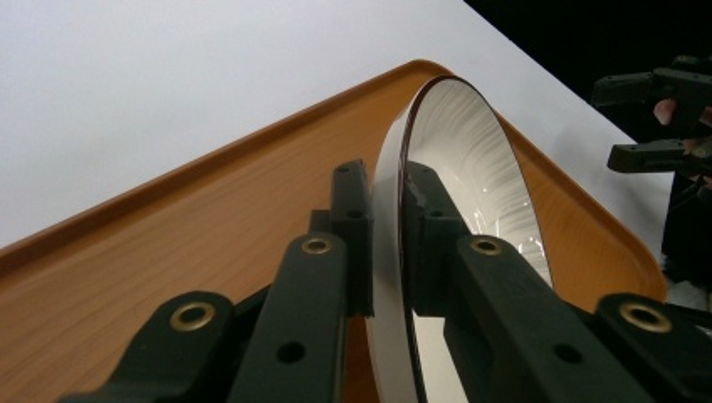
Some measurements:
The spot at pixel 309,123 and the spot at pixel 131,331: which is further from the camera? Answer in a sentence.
Measured from the camera, the farther of the spot at pixel 309,123 and the spot at pixel 131,331 is the spot at pixel 309,123.

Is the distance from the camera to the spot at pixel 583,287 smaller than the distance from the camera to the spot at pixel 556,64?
yes

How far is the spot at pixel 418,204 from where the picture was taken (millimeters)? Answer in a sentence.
From the viewpoint of this photo, the spot at pixel 418,204 is 90 mm away.

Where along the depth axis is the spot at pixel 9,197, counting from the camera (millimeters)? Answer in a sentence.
From the lens, the spot at pixel 9,197 is about 150 mm away.

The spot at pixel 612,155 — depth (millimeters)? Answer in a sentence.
The depth of the spot at pixel 612,155 is 275 mm.

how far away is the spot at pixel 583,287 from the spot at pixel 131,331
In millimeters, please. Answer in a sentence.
The 3D distance between the spot at pixel 131,331 and the spot at pixel 583,287 comes to 274 mm.

